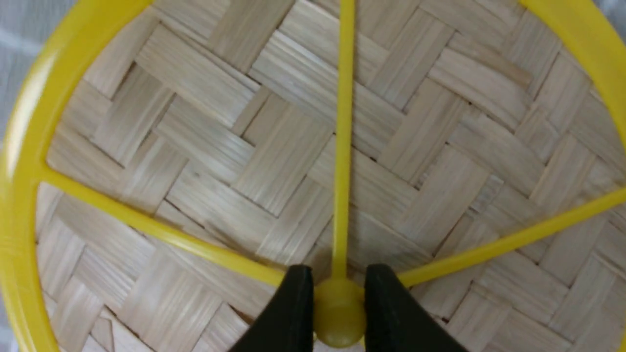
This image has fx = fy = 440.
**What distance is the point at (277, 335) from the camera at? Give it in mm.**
81 millimeters

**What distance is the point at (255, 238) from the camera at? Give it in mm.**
124 millimeters

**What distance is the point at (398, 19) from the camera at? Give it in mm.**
119 millimeters

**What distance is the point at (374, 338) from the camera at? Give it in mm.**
99 millimeters

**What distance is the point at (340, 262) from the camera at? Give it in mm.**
118 millimeters

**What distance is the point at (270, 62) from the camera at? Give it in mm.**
121 millimeters

